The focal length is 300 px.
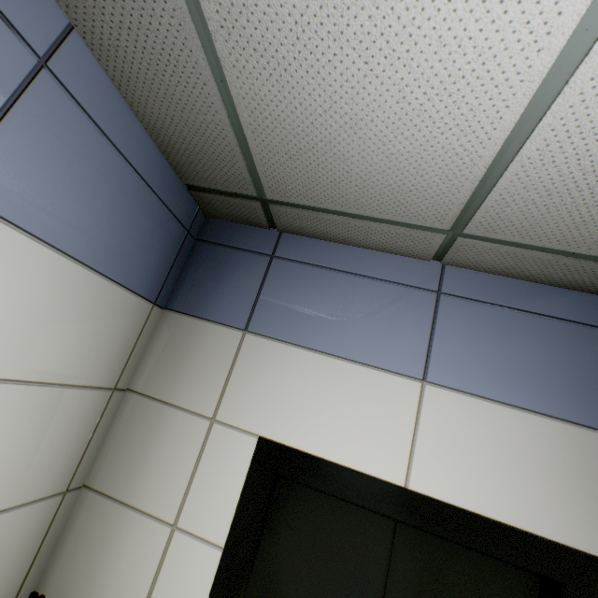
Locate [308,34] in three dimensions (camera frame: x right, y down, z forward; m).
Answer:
(0.03, -0.74, 0.84)

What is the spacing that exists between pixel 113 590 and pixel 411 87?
237 cm

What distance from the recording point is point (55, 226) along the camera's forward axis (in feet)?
3.69

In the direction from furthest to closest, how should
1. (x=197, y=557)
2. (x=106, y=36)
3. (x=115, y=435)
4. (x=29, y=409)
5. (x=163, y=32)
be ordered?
1. (x=115, y=435)
2. (x=197, y=557)
3. (x=29, y=409)
4. (x=106, y=36)
5. (x=163, y=32)

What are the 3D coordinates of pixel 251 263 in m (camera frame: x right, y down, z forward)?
(-0.30, -0.22, 1.88)

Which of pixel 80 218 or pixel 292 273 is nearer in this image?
pixel 80 218

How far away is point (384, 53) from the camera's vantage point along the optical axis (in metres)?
0.83

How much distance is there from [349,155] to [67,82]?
3.42 feet

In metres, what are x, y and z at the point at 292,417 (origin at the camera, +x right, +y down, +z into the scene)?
(-0.03, 0.61, 1.54)

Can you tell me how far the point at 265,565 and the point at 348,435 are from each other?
73 centimetres

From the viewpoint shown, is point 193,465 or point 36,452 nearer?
point 36,452

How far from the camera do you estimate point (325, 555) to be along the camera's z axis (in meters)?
1.42

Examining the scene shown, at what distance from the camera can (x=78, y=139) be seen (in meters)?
1.13

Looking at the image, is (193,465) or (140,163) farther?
(193,465)

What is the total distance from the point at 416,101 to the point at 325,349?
45.8 inches

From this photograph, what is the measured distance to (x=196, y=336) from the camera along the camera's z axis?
176cm

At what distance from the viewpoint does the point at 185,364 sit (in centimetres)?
171

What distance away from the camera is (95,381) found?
1479mm

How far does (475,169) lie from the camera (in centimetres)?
108

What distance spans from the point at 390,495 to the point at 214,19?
1.89 m

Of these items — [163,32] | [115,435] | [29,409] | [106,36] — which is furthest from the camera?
[115,435]

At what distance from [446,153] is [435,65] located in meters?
0.31

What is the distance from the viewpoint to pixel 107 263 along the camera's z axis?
1.38m
